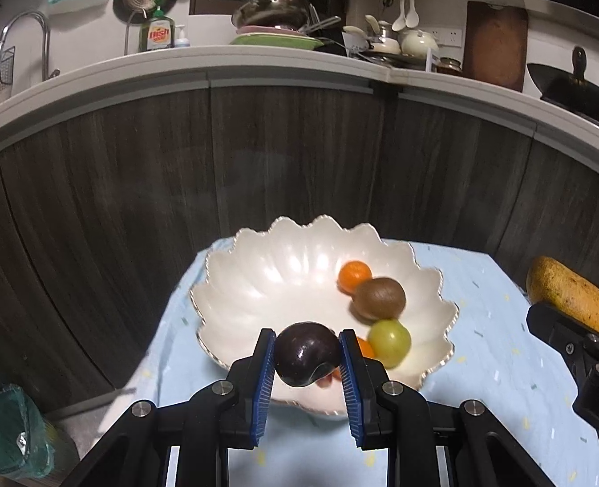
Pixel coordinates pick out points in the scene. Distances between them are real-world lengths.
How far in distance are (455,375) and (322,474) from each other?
0.186 m

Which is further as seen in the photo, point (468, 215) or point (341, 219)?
point (341, 219)

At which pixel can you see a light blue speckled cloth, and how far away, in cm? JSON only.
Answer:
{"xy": [501, 366], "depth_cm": 25.0}

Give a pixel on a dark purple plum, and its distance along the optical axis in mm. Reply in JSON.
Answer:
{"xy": [306, 354], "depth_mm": 100}

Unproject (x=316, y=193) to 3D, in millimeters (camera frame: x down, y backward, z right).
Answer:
(-119, -644, 40)

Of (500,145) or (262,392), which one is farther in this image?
(500,145)

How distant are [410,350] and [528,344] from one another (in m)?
0.211

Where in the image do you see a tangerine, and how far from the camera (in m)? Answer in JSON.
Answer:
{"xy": [354, 274], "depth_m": 0.340}

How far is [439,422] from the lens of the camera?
0.195ft

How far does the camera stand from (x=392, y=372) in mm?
244

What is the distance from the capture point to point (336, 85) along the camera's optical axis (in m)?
0.527

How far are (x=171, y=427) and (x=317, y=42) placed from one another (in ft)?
3.109

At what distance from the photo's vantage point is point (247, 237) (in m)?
0.355

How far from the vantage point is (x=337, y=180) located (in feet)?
2.167

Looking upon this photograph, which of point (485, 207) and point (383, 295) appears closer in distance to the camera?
point (383, 295)

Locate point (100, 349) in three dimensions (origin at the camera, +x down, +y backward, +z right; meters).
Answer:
(0.232, -0.474, -0.466)

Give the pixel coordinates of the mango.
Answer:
(571, 296)

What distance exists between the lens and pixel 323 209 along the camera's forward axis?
68.0cm

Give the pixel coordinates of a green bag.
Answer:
(3, 432)

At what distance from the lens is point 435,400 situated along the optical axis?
0.226m

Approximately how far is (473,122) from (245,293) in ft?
1.775

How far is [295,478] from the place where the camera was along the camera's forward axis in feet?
0.537

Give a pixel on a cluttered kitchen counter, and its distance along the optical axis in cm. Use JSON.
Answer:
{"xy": [265, 54], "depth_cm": 39.6}
